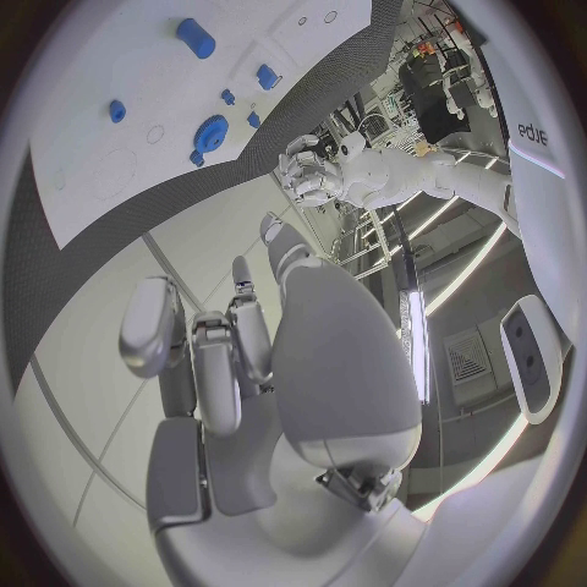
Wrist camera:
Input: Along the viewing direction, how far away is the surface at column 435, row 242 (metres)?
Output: 2.251 metres
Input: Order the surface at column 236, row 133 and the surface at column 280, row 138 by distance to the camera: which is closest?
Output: the surface at column 236, row 133
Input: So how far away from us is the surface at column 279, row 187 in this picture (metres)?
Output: 1.312 metres
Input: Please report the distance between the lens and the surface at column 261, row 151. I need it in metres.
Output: 0.457 metres
